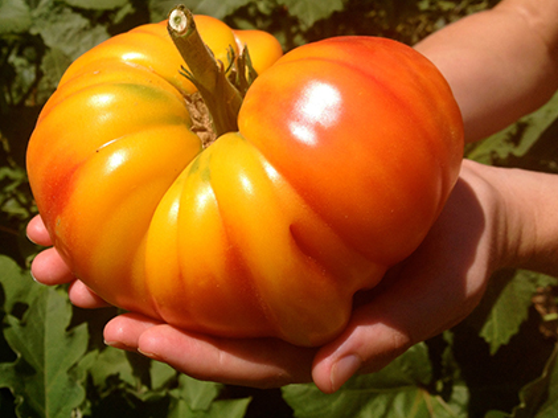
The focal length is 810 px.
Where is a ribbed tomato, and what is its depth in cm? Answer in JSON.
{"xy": [246, 188], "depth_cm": 30.2}
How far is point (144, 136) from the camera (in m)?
0.32
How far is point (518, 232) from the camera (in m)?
0.40
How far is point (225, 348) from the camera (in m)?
0.34
